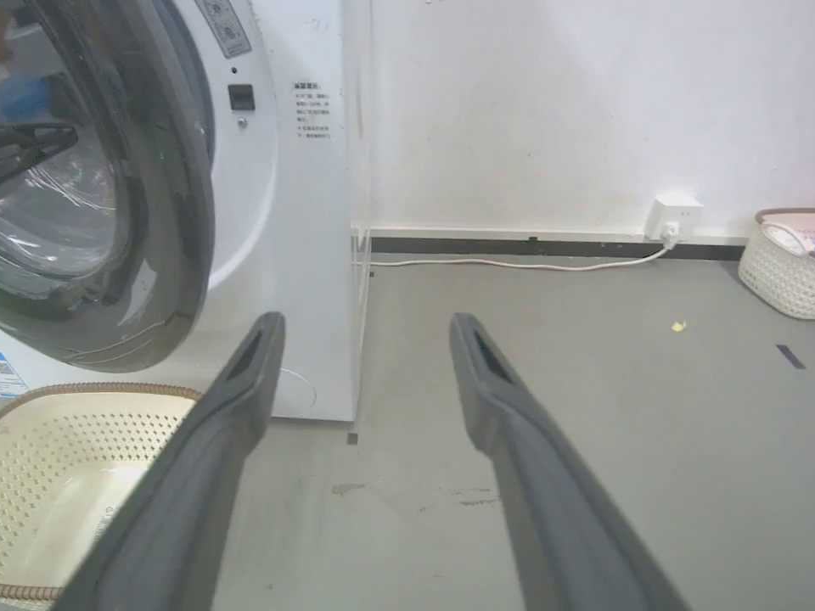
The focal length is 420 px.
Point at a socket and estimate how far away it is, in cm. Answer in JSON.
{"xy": [676, 206], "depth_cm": 90.2}
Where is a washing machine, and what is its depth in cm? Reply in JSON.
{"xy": [250, 200], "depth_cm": 43.5}
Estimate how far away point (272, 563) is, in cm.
51.0
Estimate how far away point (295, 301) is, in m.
0.492
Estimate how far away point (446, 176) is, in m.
0.930
